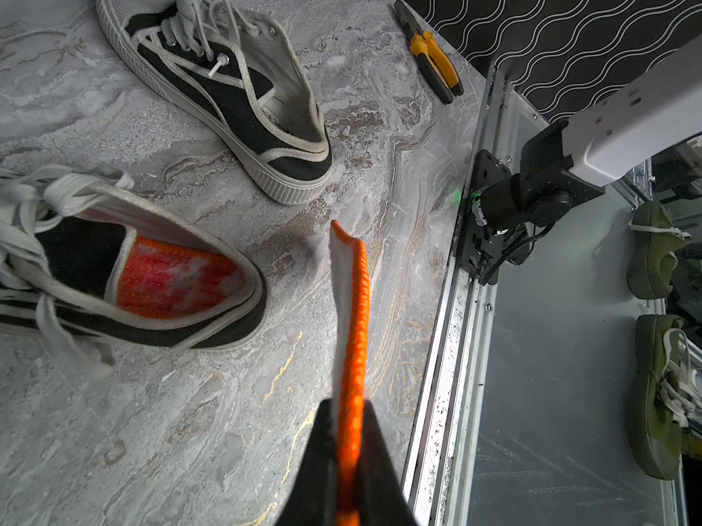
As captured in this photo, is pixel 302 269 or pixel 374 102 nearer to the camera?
pixel 302 269

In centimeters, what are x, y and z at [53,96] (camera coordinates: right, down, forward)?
(-23.9, -12.5, 23.6)

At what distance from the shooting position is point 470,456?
355mm

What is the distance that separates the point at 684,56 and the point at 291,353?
403 mm

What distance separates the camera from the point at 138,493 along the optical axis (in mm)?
221

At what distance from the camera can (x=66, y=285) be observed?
15.7cm

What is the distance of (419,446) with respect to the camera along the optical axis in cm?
33.1

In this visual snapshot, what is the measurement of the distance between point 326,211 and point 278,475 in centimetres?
23.2

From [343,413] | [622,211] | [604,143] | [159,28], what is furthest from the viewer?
[622,211]

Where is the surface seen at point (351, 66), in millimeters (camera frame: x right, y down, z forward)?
(0, -243, 389)

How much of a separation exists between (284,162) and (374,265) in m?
0.14

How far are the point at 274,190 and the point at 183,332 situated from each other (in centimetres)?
15.2

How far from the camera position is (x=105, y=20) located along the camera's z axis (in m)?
0.25

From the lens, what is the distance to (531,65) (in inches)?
21.06

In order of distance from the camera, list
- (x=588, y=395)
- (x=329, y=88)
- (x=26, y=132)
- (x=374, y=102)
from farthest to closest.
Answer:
(x=588, y=395)
(x=374, y=102)
(x=329, y=88)
(x=26, y=132)

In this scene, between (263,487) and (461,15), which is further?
(461,15)

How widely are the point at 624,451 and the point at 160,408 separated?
25.34 inches

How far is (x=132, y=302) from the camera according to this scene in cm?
21.1

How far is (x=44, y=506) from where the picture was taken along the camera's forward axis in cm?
19.9

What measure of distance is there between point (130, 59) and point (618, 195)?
2.950 ft

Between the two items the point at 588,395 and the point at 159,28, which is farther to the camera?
the point at 588,395

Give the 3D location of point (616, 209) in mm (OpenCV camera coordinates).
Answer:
(576, -109, 657)

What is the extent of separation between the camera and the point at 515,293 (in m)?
0.45
